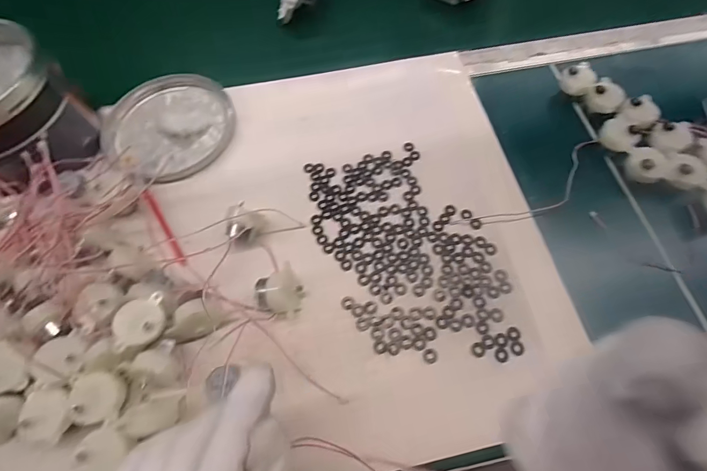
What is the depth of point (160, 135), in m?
0.40
